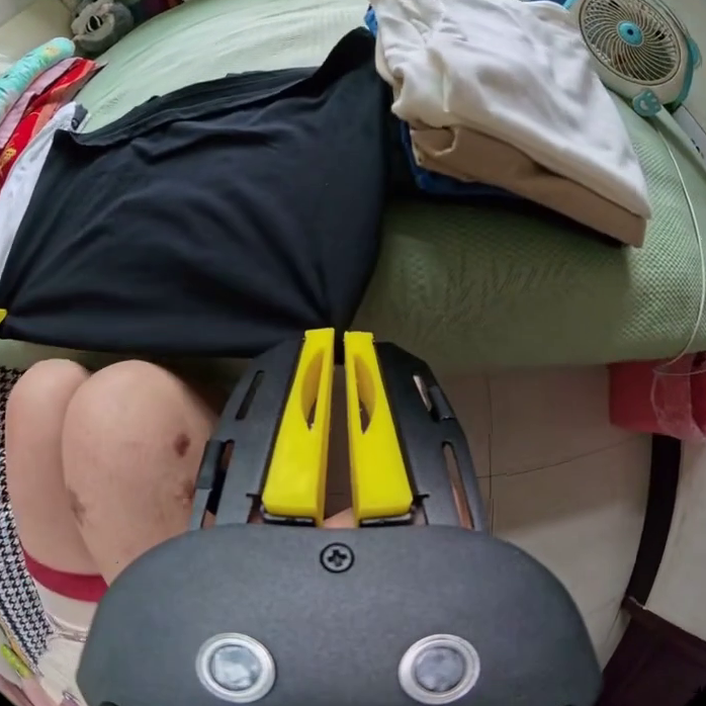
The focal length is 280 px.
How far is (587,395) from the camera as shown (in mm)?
616

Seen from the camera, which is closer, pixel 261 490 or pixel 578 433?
pixel 261 490

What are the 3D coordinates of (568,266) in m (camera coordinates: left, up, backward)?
(-0.184, 0.072, -0.193)

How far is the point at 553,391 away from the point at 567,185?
661 mm

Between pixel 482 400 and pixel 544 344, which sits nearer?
pixel 544 344

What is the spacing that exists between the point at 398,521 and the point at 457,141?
0.166 m

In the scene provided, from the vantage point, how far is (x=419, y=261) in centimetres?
19.8

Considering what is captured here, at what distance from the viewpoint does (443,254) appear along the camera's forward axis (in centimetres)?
19.7

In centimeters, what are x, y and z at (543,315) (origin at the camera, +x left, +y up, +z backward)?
(-16.1, 3.1, -20.6)

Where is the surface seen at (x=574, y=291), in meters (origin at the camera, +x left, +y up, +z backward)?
(-0.192, 0.051, -0.198)

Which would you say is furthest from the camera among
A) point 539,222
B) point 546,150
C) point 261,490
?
point 539,222

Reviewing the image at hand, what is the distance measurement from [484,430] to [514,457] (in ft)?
0.348

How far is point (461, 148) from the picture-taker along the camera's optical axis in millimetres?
119

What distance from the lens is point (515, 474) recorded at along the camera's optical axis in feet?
1.920

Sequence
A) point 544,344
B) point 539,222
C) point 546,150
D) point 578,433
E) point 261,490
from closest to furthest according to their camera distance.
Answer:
point 261,490 < point 546,150 < point 539,222 < point 544,344 < point 578,433

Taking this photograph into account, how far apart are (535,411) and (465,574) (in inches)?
28.85

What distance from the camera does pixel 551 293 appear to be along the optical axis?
7.85 inches

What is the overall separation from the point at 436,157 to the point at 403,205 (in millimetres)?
72

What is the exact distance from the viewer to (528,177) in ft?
0.429

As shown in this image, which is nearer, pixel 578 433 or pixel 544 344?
pixel 544 344

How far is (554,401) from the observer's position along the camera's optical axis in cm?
62.2

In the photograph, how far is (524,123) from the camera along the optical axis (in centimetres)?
10.9

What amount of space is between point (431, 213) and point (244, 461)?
0.673 feet
